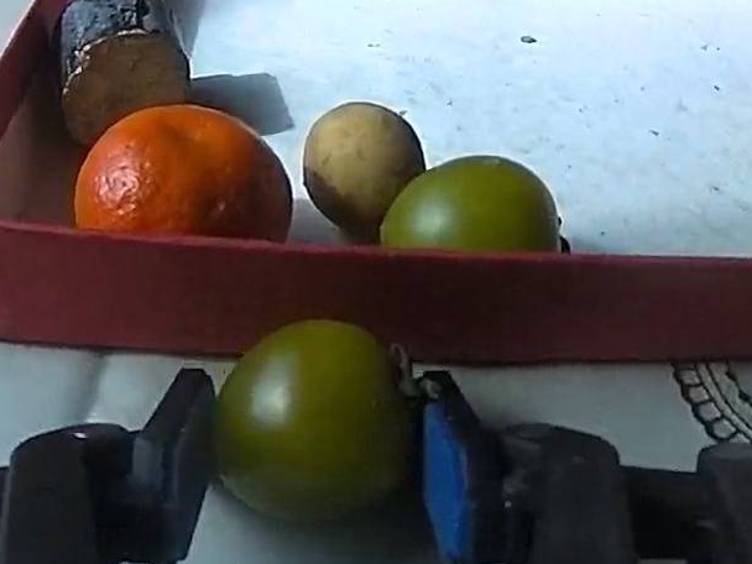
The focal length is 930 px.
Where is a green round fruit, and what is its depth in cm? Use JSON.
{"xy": [314, 418], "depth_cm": 13.4}
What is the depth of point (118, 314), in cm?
16.9
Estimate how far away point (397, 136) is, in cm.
19.6
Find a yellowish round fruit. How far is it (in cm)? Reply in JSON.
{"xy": [364, 155], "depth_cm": 19.2}
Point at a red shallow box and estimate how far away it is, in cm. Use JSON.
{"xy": [543, 307], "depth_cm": 16.4}
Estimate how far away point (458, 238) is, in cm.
16.9
